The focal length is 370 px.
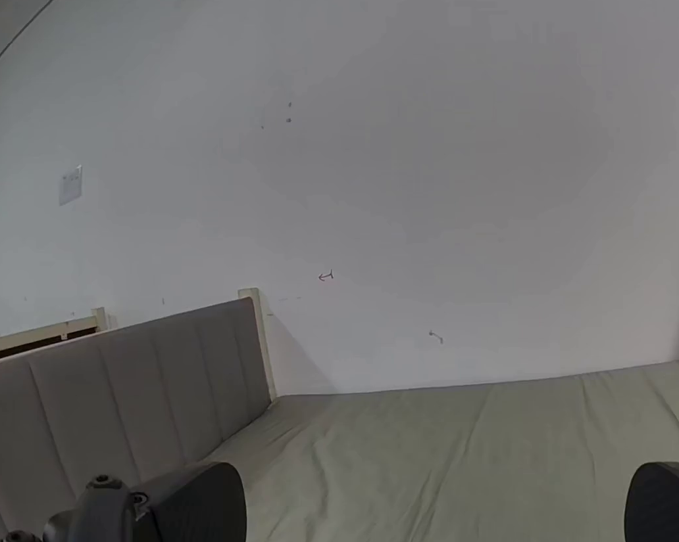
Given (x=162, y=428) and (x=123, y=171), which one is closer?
(x=162, y=428)

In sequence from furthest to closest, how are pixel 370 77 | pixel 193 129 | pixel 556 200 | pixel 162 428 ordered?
pixel 193 129, pixel 370 77, pixel 556 200, pixel 162 428

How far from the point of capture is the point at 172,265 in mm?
1422

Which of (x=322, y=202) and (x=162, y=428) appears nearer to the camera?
(x=162, y=428)

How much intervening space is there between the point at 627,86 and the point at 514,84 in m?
0.387

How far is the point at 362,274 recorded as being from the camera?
1177 mm

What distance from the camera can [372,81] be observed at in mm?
1138

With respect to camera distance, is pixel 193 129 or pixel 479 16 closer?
pixel 479 16

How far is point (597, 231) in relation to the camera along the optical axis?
0.934 metres

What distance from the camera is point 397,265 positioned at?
1.141 m

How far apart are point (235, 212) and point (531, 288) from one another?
102.3cm

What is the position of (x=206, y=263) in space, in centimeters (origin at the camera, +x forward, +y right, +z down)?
(136.6, -50.0, -3.1)

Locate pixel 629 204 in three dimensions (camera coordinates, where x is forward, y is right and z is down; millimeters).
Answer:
(891, 868, -225)

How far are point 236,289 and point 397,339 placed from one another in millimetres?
596

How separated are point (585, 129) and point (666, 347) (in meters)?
0.772

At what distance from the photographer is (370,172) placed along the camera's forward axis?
45.42 inches

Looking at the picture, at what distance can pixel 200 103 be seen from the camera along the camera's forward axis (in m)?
1.361

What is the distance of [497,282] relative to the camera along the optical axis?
1.044 metres

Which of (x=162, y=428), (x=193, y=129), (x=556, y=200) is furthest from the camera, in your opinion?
(x=193, y=129)

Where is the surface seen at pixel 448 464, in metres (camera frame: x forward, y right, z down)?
(0.650, 0.200, 0.385)

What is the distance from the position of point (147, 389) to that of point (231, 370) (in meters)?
0.334

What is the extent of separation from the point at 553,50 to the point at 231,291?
1365mm

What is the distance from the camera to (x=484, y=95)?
1024 mm
